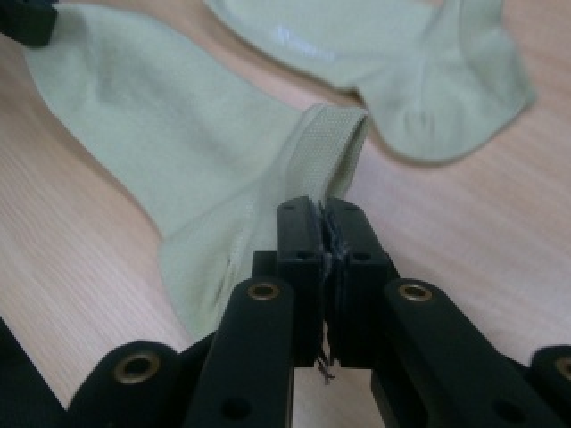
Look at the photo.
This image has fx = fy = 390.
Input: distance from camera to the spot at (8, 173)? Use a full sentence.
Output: The spot at (8, 173) has a depth from the camera of 0.194 m.
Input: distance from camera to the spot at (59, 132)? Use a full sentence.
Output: The spot at (59, 132) has a depth from the camera of 0.201 m.
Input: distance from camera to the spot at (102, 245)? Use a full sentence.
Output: The spot at (102, 245) has a depth from the camera of 0.172 m.
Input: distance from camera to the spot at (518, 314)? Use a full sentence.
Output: The spot at (518, 314) has a depth from the camera of 0.141 m.
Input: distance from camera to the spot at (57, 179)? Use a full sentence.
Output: The spot at (57, 179) has a depth from the camera of 0.189 m.
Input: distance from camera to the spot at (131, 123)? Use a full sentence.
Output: The spot at (131, 123) has a depth from the camera of 0.182 m.
